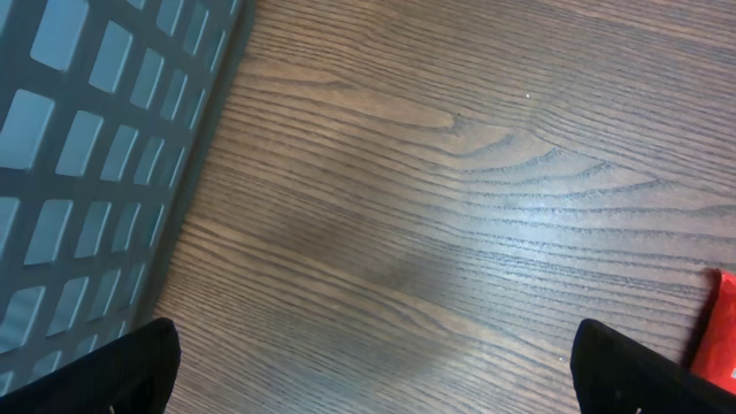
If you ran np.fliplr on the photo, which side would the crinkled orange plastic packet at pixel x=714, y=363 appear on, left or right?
left

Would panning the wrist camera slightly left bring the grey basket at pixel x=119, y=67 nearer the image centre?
yes

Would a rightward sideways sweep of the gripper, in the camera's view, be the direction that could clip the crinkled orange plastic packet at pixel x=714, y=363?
yes

